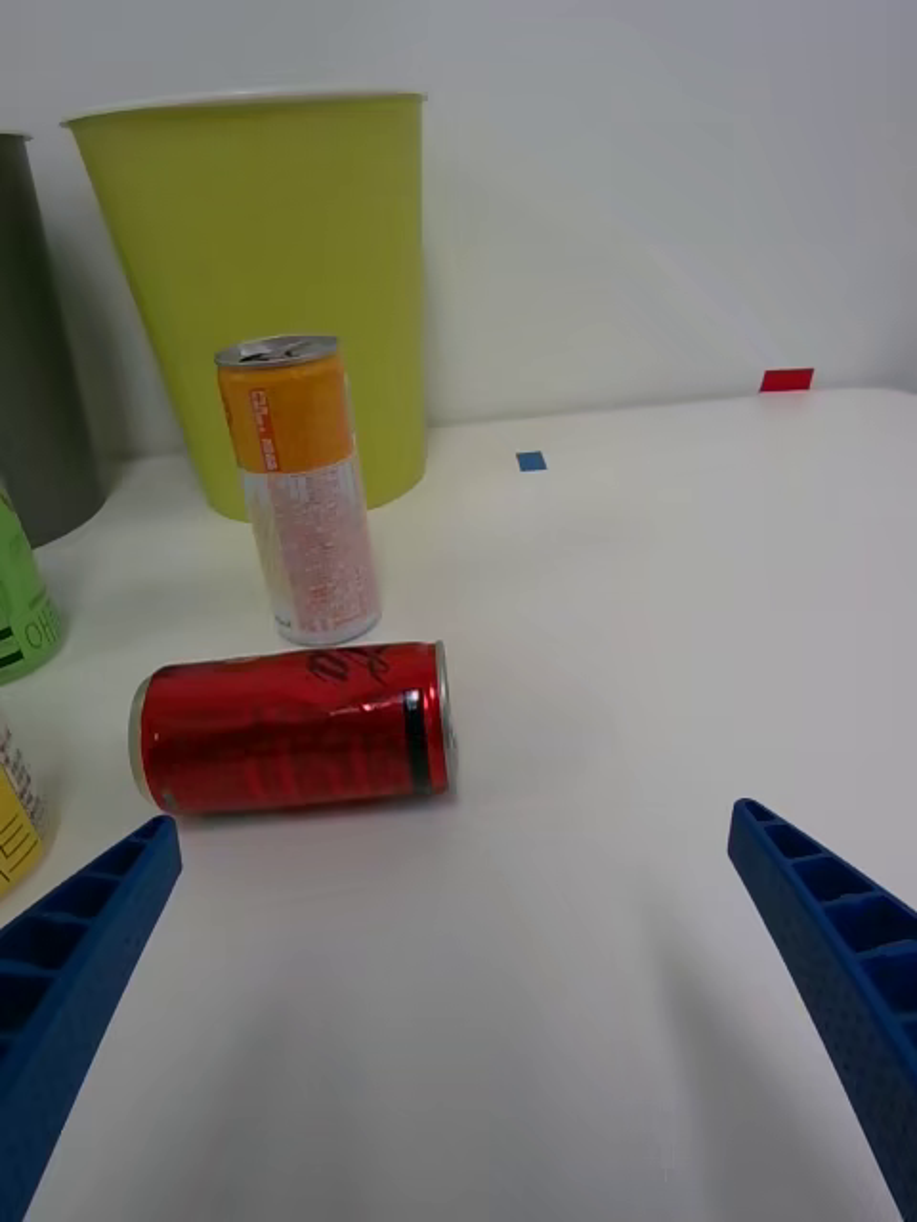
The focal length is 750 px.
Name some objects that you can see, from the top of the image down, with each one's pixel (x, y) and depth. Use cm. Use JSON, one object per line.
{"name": "yellow-green trash bin", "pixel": [232, 218], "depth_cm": 38.4}
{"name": "orange and white can", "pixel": [285, 400], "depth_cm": 29.5}
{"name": "red soda can", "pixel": [281, 732], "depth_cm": 24.5}

